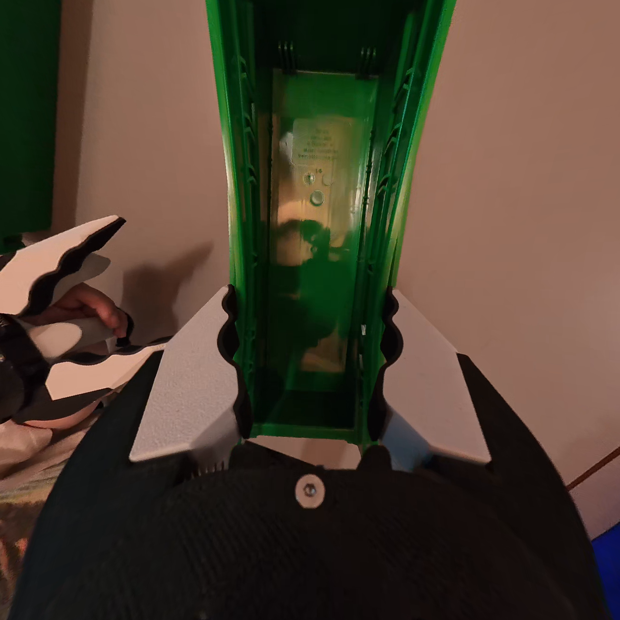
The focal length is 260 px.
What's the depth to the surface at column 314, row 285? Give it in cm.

20.4

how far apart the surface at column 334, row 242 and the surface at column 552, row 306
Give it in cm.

24.6

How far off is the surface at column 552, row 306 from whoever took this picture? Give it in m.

0.268

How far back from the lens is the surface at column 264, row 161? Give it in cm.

17.4

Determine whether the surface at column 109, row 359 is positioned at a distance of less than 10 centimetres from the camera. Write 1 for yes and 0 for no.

0

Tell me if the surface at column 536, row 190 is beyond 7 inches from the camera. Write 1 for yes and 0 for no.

1

